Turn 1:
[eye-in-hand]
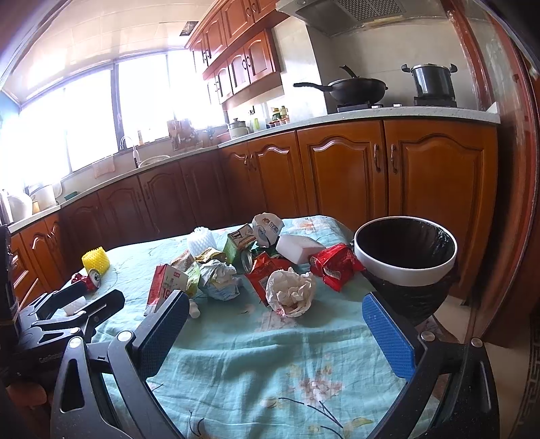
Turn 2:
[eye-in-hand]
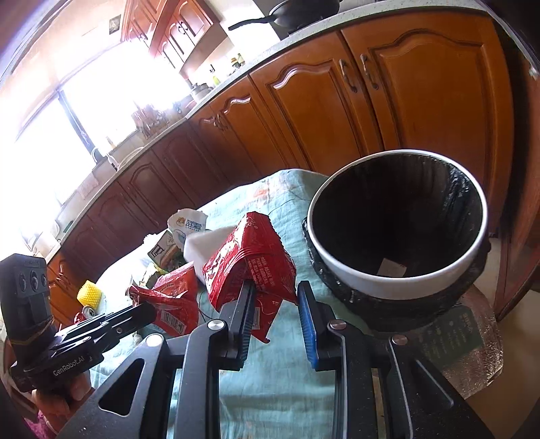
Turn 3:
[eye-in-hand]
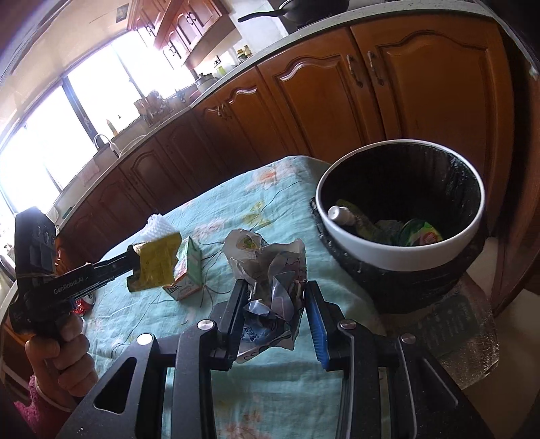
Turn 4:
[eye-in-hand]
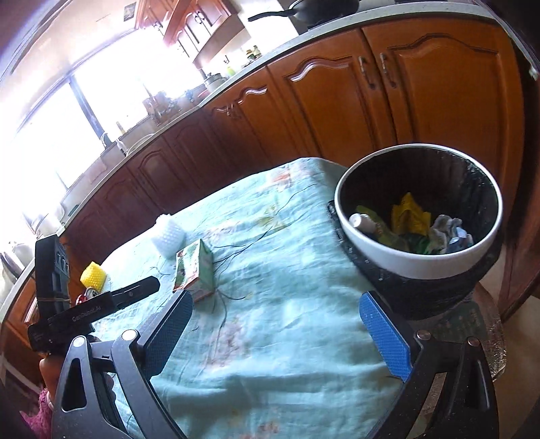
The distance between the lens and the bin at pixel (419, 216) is 24.4 cm.
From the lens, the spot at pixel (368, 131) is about 62.3 cm away.
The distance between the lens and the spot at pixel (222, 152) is 154.1 cm.
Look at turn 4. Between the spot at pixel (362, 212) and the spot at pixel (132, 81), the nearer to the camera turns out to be the spot at pixel (362, 212).
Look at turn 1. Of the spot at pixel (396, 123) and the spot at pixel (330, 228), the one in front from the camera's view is the spot at pixel (330, 228).
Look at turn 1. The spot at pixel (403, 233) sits 40.2 cm from the camera.
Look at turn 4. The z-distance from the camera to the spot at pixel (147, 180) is 128.7 cm.
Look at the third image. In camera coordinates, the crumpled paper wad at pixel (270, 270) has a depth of 11.2 cm.
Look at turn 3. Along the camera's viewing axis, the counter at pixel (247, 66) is 69.8 cm out.
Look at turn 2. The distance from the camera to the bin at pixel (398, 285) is 13.1 cm.
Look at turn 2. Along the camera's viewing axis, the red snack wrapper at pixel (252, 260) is 12.1 cm out.
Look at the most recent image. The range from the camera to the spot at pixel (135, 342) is 6.1 cm.
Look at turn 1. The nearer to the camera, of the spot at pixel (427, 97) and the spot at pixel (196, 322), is the spot at pixel (196, 322).
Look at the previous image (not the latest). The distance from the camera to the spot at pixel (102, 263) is 15.0 cm.
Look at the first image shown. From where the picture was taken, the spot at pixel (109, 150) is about 145.8 cm away.
